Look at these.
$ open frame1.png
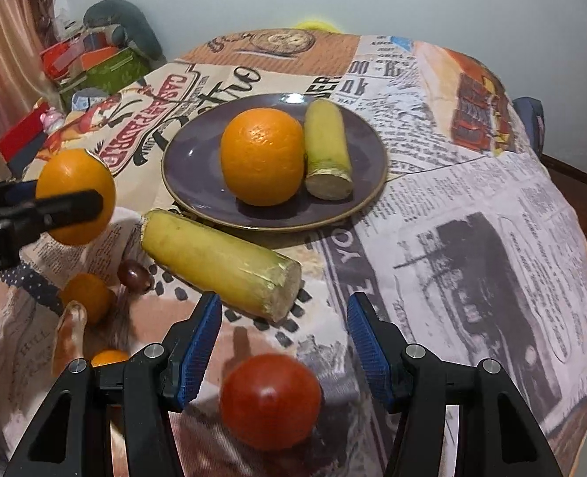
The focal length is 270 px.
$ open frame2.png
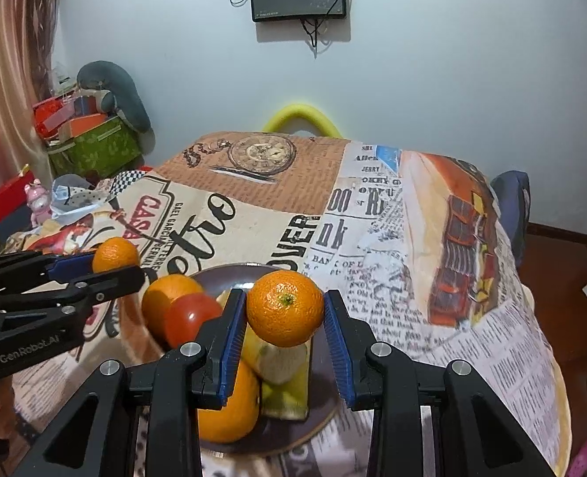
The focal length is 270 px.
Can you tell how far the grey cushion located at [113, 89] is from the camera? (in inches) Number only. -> 43
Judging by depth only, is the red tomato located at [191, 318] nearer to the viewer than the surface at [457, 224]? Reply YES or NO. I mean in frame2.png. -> YES
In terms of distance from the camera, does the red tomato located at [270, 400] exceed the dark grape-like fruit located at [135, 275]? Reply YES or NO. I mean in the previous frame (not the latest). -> NO
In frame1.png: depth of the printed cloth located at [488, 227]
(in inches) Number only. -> 7
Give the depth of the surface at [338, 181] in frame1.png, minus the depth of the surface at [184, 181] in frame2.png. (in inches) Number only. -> -11
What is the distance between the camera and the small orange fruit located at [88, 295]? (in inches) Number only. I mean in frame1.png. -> 5
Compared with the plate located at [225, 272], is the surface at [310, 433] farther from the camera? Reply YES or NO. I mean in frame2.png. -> NO
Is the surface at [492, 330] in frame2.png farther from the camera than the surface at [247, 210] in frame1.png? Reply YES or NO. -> YES
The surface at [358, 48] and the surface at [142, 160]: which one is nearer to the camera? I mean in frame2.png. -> surface at [358, 48]
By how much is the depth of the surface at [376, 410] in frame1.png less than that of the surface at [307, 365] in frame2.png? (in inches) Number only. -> 3
